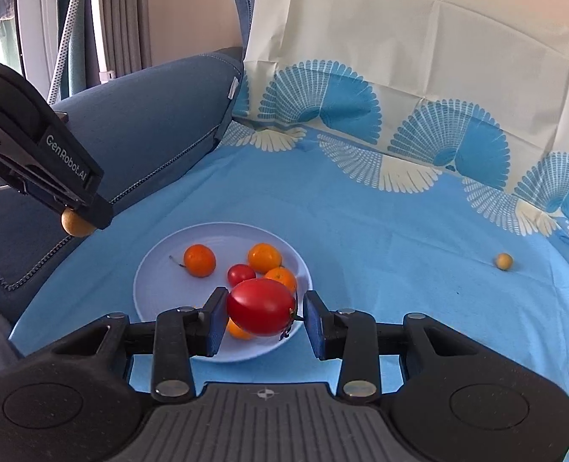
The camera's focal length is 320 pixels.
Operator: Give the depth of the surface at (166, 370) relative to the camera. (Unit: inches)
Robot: 2.5in
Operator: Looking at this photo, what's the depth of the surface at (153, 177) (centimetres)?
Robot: 46.9cm
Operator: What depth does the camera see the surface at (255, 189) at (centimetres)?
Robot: 50.1cm
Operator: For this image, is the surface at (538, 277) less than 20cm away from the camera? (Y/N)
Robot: N
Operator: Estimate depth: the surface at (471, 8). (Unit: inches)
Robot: 16.4in
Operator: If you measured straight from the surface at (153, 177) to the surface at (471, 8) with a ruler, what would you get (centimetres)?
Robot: 66.7cm
